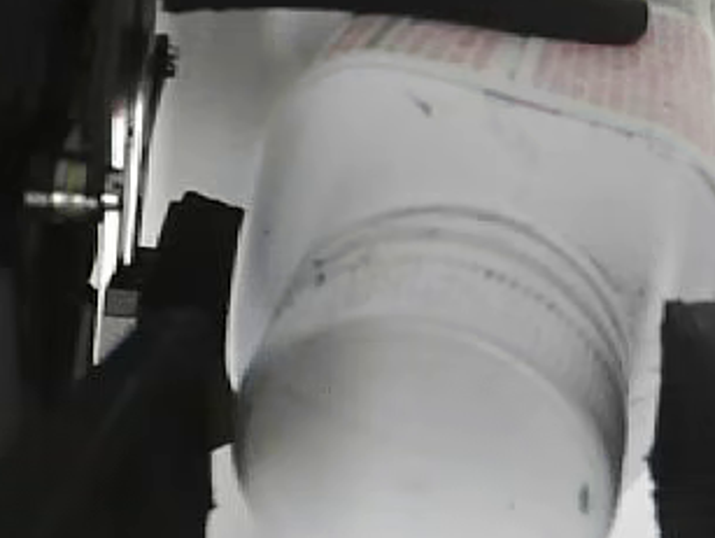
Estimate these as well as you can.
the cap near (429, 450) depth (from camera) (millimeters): 106
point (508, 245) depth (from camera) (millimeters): 112
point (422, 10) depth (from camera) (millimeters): 145
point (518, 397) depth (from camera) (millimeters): 102
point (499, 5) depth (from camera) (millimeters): 145
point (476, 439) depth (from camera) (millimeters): 104
